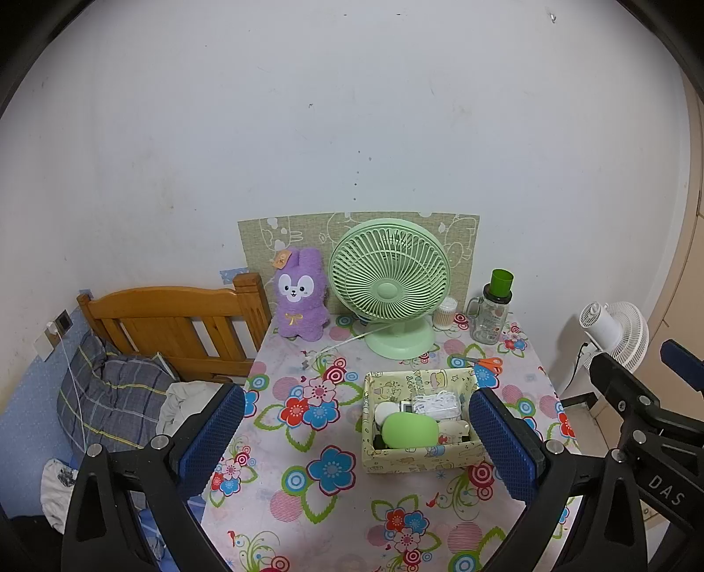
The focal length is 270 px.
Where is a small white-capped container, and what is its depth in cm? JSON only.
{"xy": [445, 313], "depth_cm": 66.1}
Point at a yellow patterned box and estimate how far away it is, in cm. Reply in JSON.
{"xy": [420, 456], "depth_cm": 33.4}
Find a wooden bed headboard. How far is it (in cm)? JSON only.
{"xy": [171, 320], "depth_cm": 77.1}
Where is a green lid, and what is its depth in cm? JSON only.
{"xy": [501, 283], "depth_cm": 53.6}
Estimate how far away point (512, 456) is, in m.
0.068
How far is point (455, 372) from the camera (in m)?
0.456
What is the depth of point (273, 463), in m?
0.416
